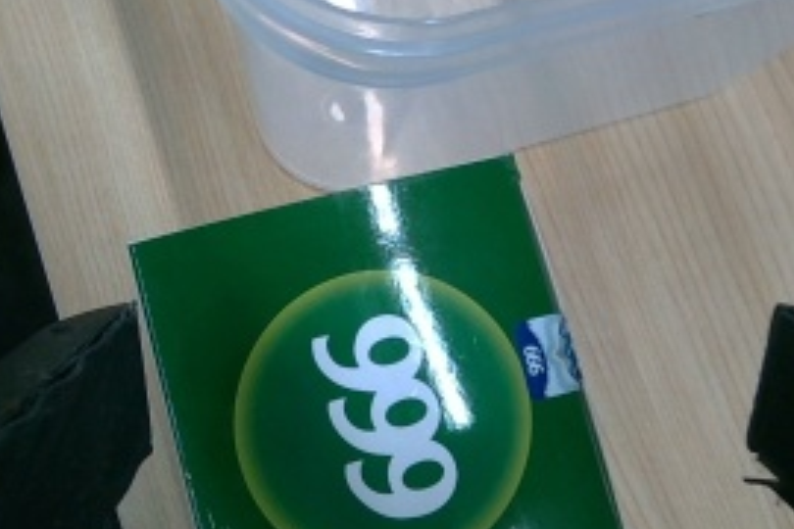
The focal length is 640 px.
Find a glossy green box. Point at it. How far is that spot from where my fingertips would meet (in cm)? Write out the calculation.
Where the fingertips would meet: at (440, 333), depth: about 11.2 cm
Glossy green box: at (401, 492), depth: about 11.4 cm
Ahead = object depth - fingertip depth = 11.4 - 11.2 = 0.2 cm
Right of the fingertips: about -0.7 cm
Down from the fingertips: about 2.9 cm
Straight-line distance = sqrt(ahead^2 + right^2 + down^2) = sqrt(0.2^2 + (-0.7)^2 + 2.9^2) = 3.0 cm
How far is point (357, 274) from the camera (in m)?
0.118
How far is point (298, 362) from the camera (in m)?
0.115
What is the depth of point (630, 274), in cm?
21.1
